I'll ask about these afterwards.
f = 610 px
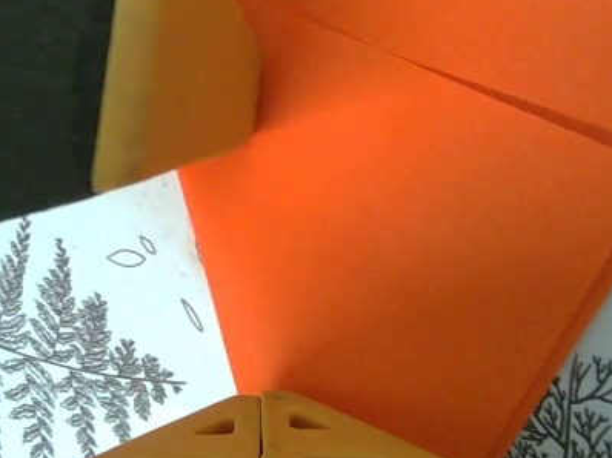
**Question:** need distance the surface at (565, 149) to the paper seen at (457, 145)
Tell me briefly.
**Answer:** Roughly 1.3 centimeters in a straight line.

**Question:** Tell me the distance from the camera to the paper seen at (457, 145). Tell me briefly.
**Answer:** Its depth is about 8.4 centimeters.

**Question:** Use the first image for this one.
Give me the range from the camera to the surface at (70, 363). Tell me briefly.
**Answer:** It's roughly 12.5 centimeters from the lens.

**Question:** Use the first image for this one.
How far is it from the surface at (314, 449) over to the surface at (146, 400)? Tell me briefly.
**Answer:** approx 5.2 centimeters

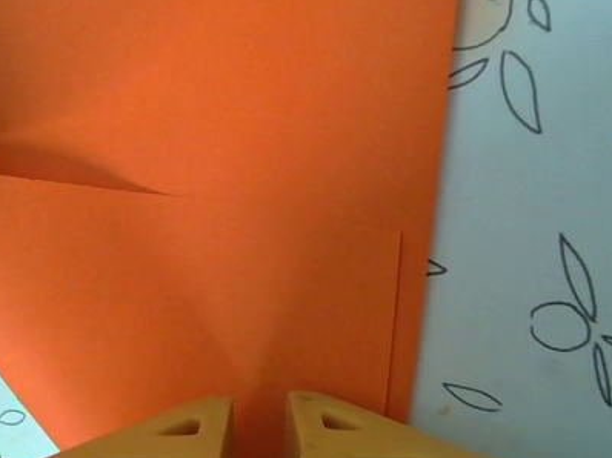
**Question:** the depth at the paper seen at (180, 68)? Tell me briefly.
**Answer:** The paper seen at (180, 68) sits about 8.8 centimeters away.

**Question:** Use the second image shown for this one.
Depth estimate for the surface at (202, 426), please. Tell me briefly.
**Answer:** It's roughly 8.0 centimeters from the lens.

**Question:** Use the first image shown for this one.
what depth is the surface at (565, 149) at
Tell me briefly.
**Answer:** Its depth is about 7.8 centimeters.

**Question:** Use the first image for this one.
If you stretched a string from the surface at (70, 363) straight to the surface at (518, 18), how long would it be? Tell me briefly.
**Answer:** Approximately 10.5 centimeters.

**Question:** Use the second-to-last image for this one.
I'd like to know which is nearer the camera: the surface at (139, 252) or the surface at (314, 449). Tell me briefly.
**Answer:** The surface at (314, 449) is in front.

